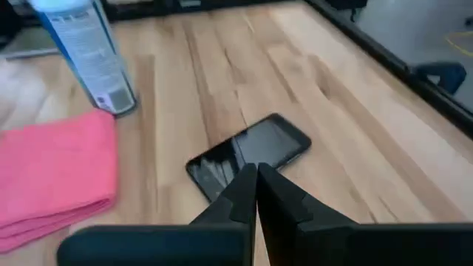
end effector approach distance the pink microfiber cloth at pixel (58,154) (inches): 6.9
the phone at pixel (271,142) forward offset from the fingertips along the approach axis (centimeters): 19.2
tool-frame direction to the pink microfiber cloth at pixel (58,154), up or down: down
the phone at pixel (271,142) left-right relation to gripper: right
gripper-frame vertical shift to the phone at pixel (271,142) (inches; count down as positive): 2.6
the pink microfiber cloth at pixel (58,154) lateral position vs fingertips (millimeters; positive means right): -237
